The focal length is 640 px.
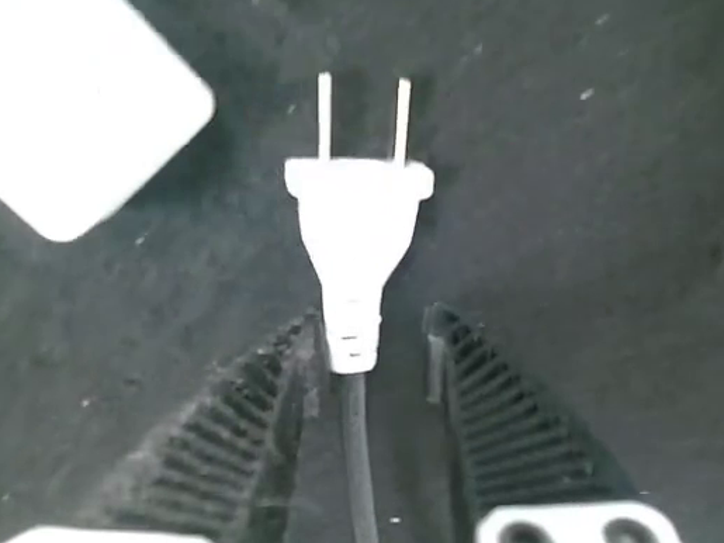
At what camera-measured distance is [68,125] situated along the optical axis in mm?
90

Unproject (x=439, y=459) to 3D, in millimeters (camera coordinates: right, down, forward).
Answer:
(17, 40, 138)

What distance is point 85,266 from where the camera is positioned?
117 millimetres

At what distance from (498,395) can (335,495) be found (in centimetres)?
5.4

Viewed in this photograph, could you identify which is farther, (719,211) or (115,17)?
(719,211)

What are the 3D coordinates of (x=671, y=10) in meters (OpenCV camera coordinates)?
(0.054, -0.045, 0.108)

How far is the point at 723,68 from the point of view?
0.11 m

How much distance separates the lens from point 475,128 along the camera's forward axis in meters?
0.11

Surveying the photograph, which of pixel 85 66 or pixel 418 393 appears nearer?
pixel 85 66

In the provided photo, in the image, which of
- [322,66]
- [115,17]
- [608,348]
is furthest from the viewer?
[608,348]

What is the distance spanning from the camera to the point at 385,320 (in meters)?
0.12

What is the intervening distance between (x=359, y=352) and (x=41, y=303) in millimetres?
58

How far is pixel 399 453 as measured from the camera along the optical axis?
137mm

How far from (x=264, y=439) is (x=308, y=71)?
6.0cm

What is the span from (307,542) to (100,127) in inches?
3.87

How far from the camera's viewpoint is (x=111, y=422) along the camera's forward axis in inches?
5.07

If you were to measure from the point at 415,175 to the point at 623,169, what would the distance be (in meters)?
0.04

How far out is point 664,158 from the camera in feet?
0.39

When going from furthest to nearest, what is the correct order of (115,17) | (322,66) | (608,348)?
(608,348)
(322,66)
(115,17)

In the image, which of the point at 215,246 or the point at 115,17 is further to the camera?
the point at 215,246

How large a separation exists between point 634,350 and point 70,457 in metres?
0.12

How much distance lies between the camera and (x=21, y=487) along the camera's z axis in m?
0.13

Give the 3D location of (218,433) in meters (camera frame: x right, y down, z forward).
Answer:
(-0.021, 0.024, 0.097)
